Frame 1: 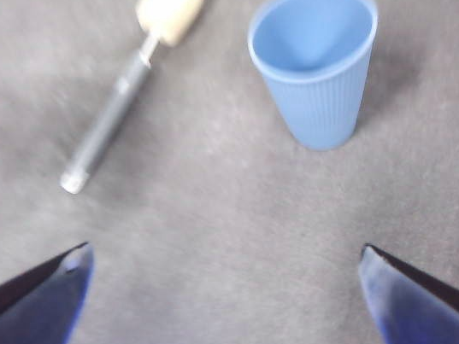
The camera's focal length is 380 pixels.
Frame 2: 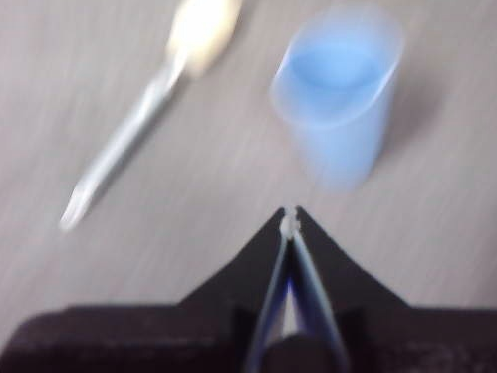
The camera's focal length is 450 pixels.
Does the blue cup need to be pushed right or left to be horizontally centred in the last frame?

left

